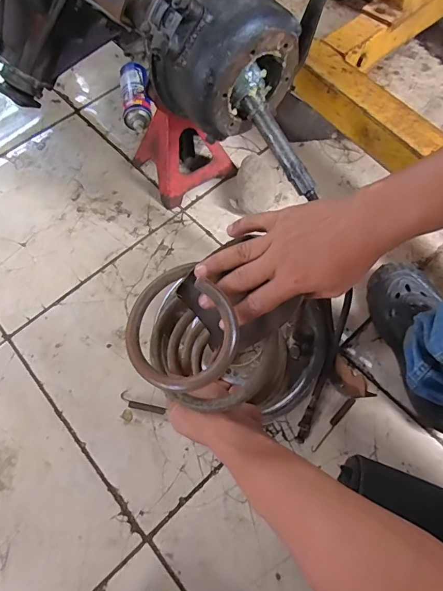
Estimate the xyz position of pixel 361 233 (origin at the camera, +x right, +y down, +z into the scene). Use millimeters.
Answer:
(113, -51, 329)

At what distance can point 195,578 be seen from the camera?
0.558 meters

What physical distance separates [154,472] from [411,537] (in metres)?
0.424

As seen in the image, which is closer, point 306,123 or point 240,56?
point 240,56

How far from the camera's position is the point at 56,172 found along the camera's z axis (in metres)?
0.865

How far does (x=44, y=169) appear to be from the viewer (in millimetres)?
869

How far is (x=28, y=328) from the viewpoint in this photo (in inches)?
28.14

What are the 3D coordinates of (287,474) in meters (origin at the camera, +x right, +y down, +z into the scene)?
(0.051, 0.140, 0.322)

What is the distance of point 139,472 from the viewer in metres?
0.614

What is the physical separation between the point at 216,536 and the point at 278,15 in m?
0.687

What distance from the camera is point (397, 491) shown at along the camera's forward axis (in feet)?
1.407

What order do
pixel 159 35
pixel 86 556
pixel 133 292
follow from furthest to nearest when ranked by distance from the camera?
pixel 133 292 → pixel 86 556 → pixel 159 35

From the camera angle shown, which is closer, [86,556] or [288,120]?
[86,556]

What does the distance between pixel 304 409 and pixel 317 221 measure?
1.265ft

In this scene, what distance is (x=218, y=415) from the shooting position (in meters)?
0.378

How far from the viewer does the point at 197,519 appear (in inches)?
23.15

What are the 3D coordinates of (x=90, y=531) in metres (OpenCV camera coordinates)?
(-0.186, 0.336, 0.581)

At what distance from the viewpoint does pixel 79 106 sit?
0.959m

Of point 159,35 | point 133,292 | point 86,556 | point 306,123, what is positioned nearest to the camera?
point 159,35

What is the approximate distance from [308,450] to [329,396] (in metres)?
0.090

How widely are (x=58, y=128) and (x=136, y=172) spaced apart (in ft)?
0.790

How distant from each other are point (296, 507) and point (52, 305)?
58.0 centimetres
